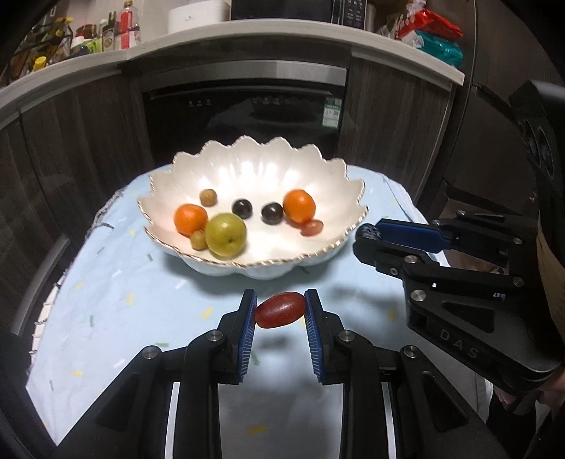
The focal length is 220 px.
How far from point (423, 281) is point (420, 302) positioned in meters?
0.02

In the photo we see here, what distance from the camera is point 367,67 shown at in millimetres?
381

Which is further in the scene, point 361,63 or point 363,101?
point 363,101

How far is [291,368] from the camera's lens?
165mm

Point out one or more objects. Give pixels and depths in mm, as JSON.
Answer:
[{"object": "white scalloped bowl", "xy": [247, 169], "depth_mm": 357}, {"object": "green apple", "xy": [225, 233], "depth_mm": 220}, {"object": "red oval tomato", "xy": [280, 310], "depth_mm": 111}, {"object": "black built-in oven", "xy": [244, 105], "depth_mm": 495}, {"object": "pale blue confetti cloth", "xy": [117, 300], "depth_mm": 191}]

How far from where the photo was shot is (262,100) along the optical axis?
48.1 cm

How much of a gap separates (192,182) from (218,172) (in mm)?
49

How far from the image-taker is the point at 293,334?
0.19 metres

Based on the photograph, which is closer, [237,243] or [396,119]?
[237,243]

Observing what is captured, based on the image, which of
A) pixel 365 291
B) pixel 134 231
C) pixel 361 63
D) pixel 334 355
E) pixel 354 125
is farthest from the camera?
pixel 354 125

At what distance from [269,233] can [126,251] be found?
0.660 feet

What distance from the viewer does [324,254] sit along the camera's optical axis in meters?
0.19

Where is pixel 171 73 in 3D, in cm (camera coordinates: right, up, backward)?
(-30.3, 46.2, -41.1)

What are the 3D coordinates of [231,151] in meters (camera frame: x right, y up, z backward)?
(-0.084, 0.154, -0.349)

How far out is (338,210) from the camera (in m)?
0.28

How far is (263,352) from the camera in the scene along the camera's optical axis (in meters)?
0.17

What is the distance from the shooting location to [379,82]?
15.95 inches

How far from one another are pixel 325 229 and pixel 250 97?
0.43 metres
